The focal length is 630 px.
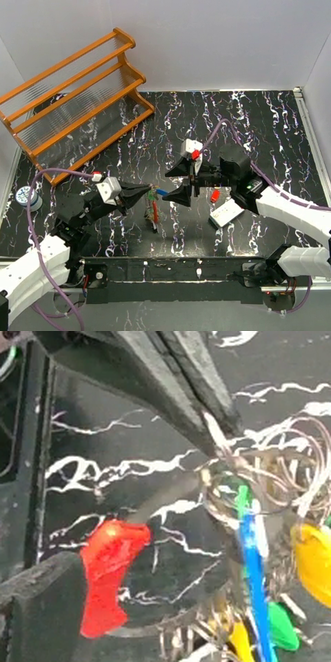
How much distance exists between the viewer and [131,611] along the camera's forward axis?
1.201 feet

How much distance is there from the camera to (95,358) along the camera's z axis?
201 millimetres

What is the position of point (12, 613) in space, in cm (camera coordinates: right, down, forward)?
(-2.5, 2.0, 11.3)

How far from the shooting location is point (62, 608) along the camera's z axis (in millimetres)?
137

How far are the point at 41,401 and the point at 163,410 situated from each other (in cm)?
30.6

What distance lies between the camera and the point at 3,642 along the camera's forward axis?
0.11 metres

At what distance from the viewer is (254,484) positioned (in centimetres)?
16.6

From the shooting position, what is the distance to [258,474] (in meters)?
0.17

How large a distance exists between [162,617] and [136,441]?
0.13 metres

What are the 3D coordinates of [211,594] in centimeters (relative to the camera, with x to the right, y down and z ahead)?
(2.7, 5.4, 34.9)

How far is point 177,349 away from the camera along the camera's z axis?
16.1 cm

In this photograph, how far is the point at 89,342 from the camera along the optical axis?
0.663ft

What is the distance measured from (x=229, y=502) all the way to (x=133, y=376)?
0.162ft

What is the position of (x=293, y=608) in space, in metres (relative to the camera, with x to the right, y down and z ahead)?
(0.070, 0.061, 0.338)

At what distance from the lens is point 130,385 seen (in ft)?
0.63

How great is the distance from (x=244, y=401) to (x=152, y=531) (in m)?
0.11
